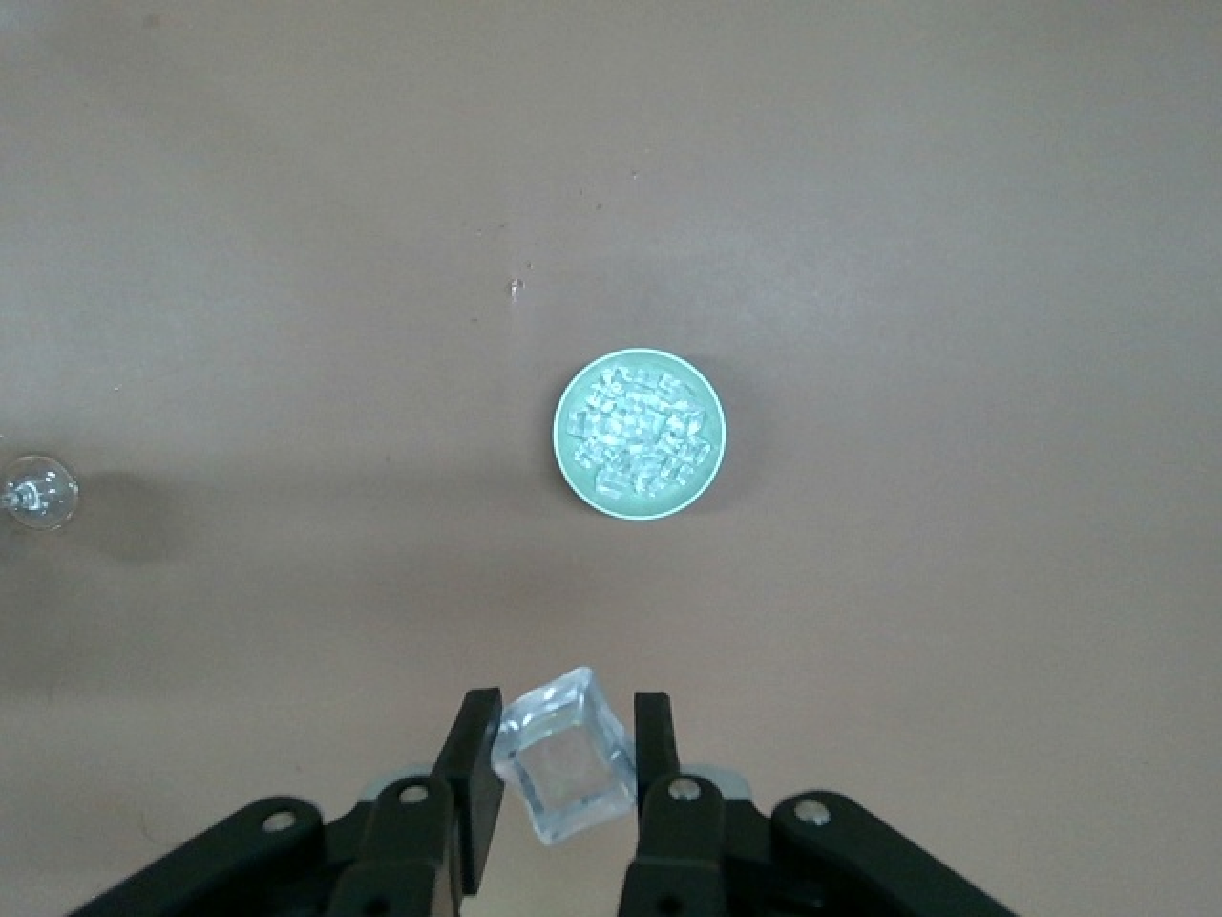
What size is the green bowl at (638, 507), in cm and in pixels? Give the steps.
Physical size: about 13.8 cm
Edge pixels: (639, 348), (639, 520)
Size in pixels = 520 - 348 = 172 px
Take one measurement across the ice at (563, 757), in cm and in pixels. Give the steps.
Physical size: about 3.4 cm
Edge pixels: (530, 691), (597, 825)
Size in pixels = sqrt((597 - 530)^2 + (825 - 691)^2) = 150 px
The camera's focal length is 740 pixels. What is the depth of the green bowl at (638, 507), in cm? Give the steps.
Depth = focal length * physical size / size in pixels = 740 * 13.8 / 172 = 59.4 cm
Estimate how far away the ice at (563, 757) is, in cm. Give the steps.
Depth = focal length * physical size / size in pixels = 740 * 3.4 / 150 = 16.8 cm
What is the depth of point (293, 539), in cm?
65.4
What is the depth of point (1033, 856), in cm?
67.2
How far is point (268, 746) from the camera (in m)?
0.68
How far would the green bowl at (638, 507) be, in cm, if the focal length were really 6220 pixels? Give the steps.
Depth = focal length * physical size / size in pixels = 6220 * 13.8 / 172 = 499.0 cm
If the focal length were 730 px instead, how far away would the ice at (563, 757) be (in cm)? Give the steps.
Depth = focal length * physical size / size in pixels = 730 * 3.4 / 150 = 16.5 cm
